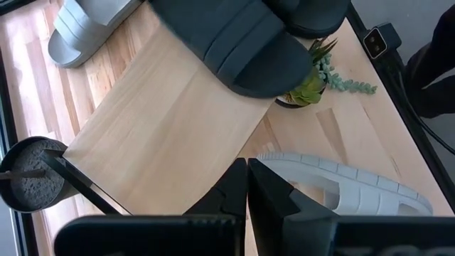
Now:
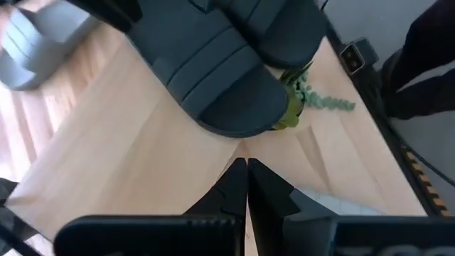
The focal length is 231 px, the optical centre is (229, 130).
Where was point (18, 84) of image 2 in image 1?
[66, 61]
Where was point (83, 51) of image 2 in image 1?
[121, 35]
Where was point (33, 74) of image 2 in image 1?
[79, 53]
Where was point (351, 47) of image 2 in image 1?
[374, 31]
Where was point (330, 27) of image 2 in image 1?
[355, 14]
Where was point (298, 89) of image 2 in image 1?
[321, 70]
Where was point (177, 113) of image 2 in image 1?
[210, 83]
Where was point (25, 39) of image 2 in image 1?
[75, 21]
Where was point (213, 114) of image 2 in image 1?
[246, 79]
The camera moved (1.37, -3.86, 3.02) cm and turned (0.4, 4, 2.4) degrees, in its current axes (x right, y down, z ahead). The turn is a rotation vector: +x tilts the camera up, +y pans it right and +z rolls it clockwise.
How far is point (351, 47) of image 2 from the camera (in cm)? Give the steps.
Same point in image 1: (374, 31)
Lens distortion: small
With the camera's turn undone = (374, 31) rotated by (-0.4, -4, -2.4) degrees = (348, 31)
Parallax in y = 31 − 47 = -16 px
Pixels from centre = 31 − 130 = -99 px
Depth = (focal length × move down − pixels from centre × move ahead) ÷ parallax = (231 × (-3.86) − (-99) × 3.02) ÷ (-16) = (-891.66 − (-298.98)) ÷ (-16) = -592.68 ÷ (-16) = 37.0 cm
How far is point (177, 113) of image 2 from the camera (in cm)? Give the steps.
Same point in image 1: (210, 83)
Lens distortion: small
With the camera's turn undone = (210, 83) rotated by (-0.4, -4, -2.4) degrees = (192, 85)
Parallax in y = 85 − 113 = -28 px
Pixels from centre = 85 − 130 = -45 px
Depth = (focal length × move down − pixels from centre × move ahead) ÷ parallax = (231 × (-3.86) − (-45) × 3.02) ÷ (-28) = (-891.66 − (-135.9)) ÷ (-28) = -755.76 ÷ (-28) = 27.0 cm
